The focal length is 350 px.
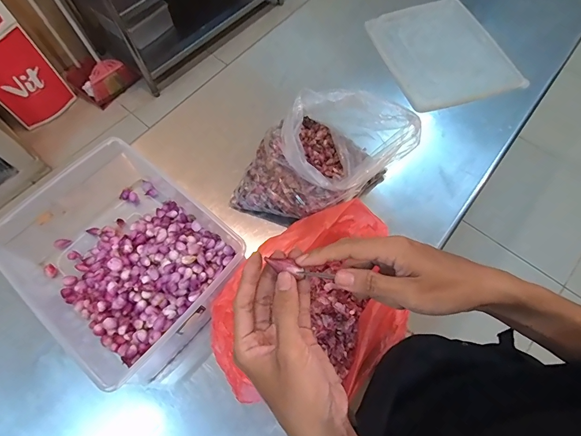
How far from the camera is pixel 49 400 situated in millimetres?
594

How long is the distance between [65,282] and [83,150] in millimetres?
1377

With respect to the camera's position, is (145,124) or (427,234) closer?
(427,234)

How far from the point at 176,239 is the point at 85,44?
64.84 inches

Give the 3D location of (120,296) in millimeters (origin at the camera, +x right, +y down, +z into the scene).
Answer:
(-295, 137, 618)

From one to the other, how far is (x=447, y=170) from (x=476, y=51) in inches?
14.56

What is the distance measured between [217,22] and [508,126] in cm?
176.7

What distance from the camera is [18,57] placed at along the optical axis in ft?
5.203

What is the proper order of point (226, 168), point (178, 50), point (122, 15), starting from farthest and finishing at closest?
point (178, 50), point (122, 15), point (226, 168)

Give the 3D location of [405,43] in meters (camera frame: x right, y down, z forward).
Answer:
(0.298, -0.453, 0.903)

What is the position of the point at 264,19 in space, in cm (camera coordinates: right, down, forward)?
(-15.5, -121.5, 215.8)

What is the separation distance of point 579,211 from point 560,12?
2.887 ft

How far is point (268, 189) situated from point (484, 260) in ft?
3.913

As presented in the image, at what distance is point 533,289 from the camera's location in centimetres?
29.4

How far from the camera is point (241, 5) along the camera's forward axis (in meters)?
2.065

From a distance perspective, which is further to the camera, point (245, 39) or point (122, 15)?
point (245, 39)

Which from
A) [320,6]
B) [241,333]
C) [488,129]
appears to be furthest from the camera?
[320,6]

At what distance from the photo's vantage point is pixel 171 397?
0.582 metres

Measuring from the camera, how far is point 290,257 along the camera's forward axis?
0.307 m

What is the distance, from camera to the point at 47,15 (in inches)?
64.22

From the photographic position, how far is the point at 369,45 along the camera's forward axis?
939mm

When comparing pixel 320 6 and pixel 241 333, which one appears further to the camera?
pixel 320 6

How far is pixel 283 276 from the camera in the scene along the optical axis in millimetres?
290
